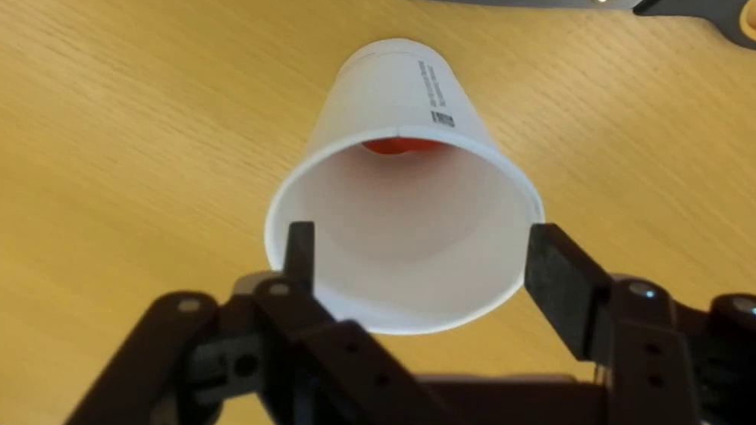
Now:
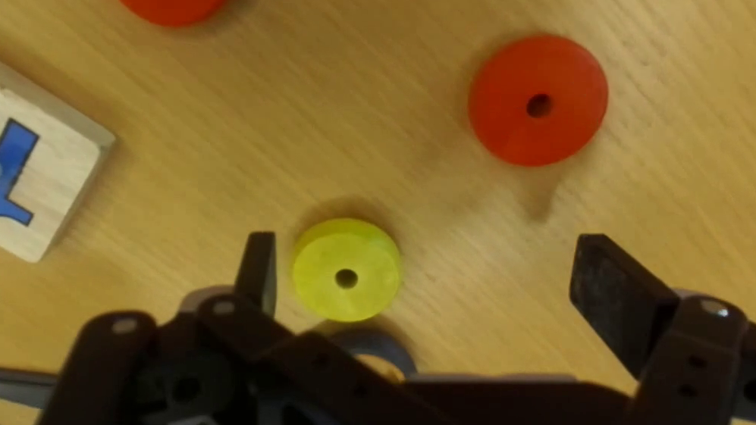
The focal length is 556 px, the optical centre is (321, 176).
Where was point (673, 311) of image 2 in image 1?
on the gripper
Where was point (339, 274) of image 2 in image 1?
out of view
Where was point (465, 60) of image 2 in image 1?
out of view
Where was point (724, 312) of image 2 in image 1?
on the gripper
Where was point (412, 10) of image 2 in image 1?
out of view
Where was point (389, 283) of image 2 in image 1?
out of view
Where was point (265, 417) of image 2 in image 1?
on the gripper
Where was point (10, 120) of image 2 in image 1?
out of view
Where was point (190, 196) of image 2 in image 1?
out of view
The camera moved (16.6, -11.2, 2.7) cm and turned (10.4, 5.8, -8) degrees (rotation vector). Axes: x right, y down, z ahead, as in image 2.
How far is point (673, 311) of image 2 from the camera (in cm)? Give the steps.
Same point in image 1: it moves with the camera, so can't triangulate
Depth ≈ 11.8 cm
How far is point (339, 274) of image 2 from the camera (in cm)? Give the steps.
Same point in image 1: out of view, so can't triangulate
Depth ≈ 18.6 cm
